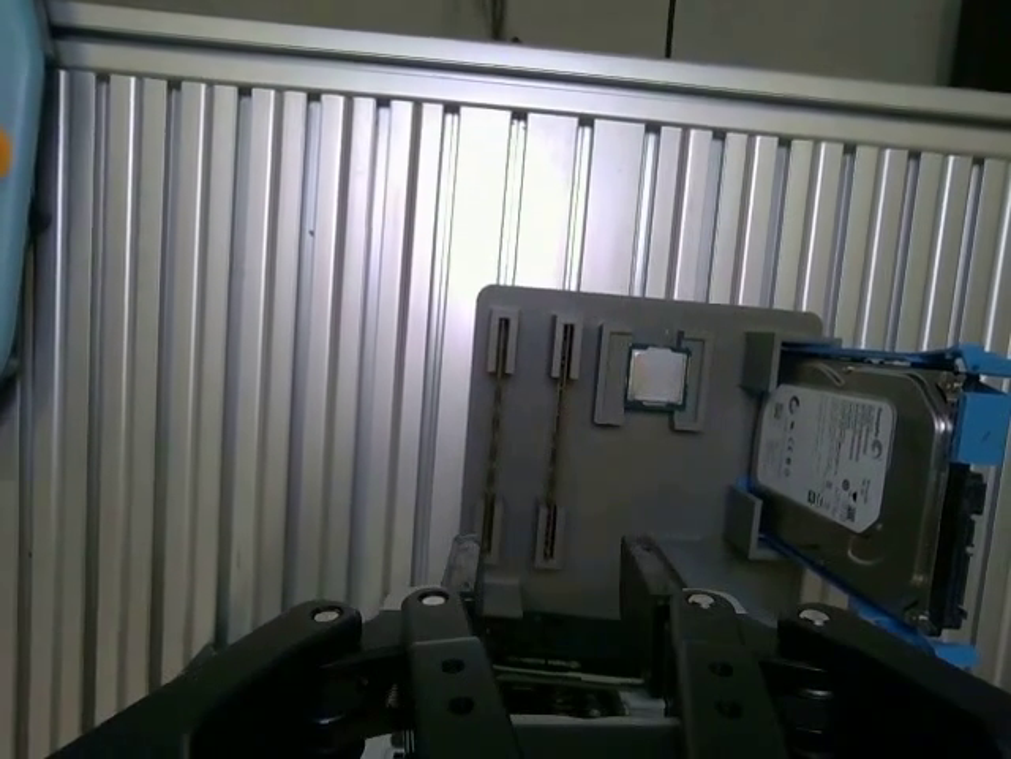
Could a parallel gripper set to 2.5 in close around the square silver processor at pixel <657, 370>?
yes
